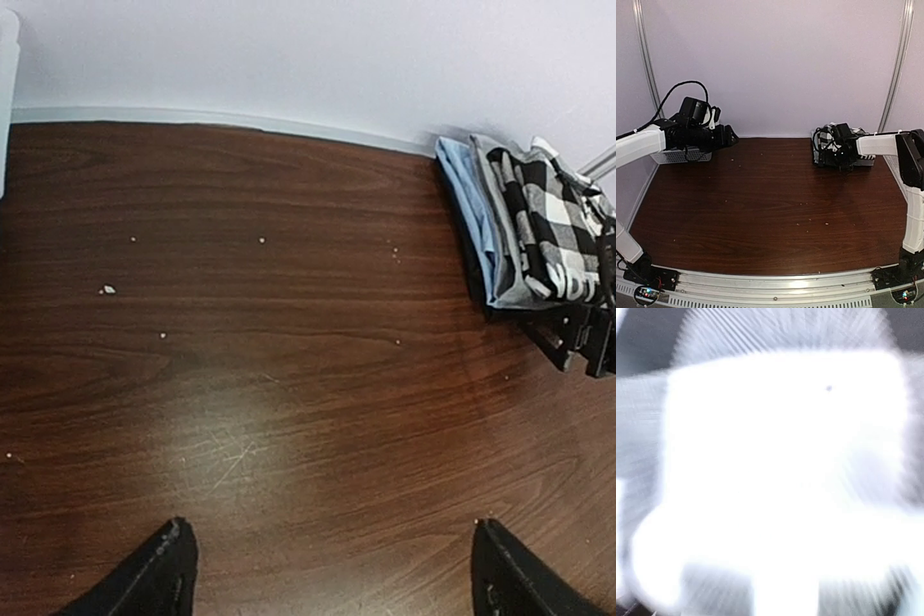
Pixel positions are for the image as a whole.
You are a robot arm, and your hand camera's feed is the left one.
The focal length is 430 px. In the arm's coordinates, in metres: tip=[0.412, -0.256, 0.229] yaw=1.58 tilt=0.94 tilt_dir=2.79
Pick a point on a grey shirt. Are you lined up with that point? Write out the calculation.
Grey shirt: pixel (507, 247)
Spot straight below the gripper: (196, 514)
Offset right in the picture ≈ 0.275 m
Offset up in the picture ≈ 0.262 m
Picture right, in the arm's axes = (cos(yaw), sin(yaw)) = (cos(1.58), sin(1.58)) = (-0.009, 1.000)
Picture up, in the arm's axes = (-sin(yaw), cos(yaw)) = (-1.000, -0.009)
Move = offset right · picture right + offset up · picture up = 0.275 · (-0.009, 1.000) + 0.262 · (-1.000, -0.009) = (-0.264, 0.273) m
New position = tip + move = (0.412, -0.256) + (-0.264, 0.273) = (0.148, 0.017) m
Length of the move = √((-0.264)² + 0.273²) = 0.380 m
Lined up (within 0.02 m)? 0.380 ≥ 0.02, so no
